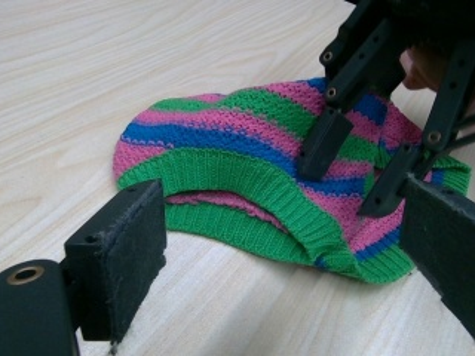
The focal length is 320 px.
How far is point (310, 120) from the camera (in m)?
0.18
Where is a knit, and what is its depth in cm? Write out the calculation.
Pixel: (214, 143)
Opposite edges: (253, 253), (293, 83)
Apparent size = sqrt((293 - 253)^2 + (253 - 83)^2) = 175 px
Physical size: about 9.3 cm
Depth = focal length * physical size / apparent size = 320 * 9.3 / 175 = 17.0 cm
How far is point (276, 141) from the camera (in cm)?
17.3
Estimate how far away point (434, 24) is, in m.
0.15
